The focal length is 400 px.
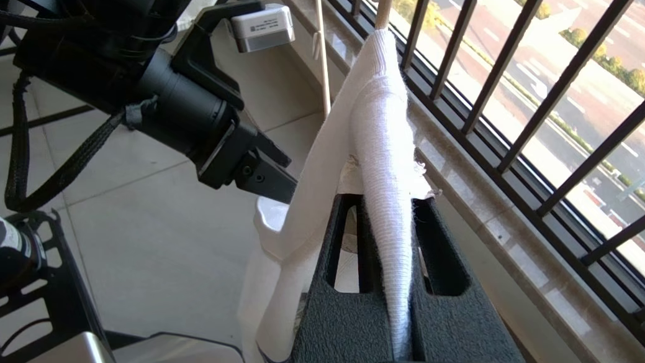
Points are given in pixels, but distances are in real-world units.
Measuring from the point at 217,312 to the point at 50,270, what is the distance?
48.4 cm

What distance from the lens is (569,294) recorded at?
795mm

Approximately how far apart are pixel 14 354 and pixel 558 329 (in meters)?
0.919

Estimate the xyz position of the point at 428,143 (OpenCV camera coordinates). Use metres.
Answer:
(0.270, -0.095, 1.009)

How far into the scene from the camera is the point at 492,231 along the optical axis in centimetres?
87.5

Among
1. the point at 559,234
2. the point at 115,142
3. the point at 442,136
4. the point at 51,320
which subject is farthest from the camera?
the point at 115,142

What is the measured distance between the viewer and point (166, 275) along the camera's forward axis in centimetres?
107.4

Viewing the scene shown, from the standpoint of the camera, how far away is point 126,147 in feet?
4.284

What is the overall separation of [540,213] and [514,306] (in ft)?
0.768

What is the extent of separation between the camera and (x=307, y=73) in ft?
4.909

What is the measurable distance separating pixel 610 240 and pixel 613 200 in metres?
0.080

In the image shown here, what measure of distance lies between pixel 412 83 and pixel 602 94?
0.465 m

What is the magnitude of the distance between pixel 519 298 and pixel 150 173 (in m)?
1.073

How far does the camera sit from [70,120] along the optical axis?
1.350m

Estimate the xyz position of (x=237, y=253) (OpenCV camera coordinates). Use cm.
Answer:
(-23.0, 19.8, 111.4)

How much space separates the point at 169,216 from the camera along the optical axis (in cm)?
117.1

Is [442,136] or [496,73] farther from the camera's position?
[442,136]

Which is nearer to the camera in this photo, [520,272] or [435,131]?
[520,272]

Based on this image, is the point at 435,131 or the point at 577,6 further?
the point at 435,131

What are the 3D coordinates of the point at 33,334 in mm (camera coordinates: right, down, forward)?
(-395, 210, 570)

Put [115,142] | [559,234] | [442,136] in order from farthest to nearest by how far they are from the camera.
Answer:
1. [115,142]
2. [442,136]
3. [559,234]

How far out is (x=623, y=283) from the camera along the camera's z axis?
0.750 m

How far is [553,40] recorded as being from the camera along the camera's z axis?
0.727 m
